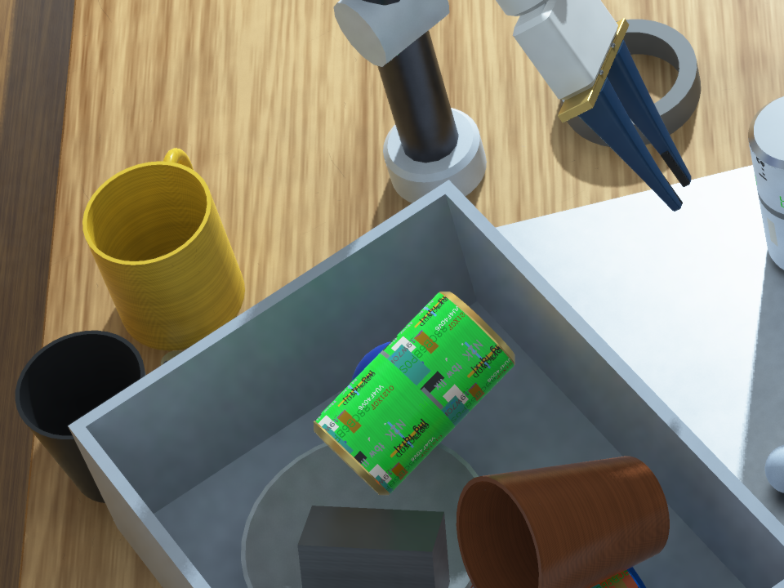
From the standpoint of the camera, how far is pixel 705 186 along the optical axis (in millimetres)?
2203

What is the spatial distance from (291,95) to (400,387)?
1.447 feet

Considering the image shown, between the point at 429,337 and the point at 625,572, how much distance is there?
18.8cm

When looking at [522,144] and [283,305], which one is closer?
[283,305]

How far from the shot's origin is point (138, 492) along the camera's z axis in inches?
82.65

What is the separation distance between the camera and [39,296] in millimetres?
2676

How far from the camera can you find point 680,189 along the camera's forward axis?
2.206m

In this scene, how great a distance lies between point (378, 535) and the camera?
1.963 meters

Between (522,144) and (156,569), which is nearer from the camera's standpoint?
(156,569)

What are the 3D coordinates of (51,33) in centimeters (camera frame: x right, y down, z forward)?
(-30.3, -23.1, 281.4)

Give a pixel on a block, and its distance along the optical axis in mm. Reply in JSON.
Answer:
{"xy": [373, 549], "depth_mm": 1951}

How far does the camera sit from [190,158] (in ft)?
7.613

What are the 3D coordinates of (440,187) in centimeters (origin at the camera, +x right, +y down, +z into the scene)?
(3.2, -7.0, 209.2)

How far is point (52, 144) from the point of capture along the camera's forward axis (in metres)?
2.775

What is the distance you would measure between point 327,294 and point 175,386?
0.118 metres

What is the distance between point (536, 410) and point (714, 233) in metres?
0.185

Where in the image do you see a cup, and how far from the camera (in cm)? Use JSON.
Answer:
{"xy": [561, 524], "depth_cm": 185.1}

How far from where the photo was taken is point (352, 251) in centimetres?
207.4
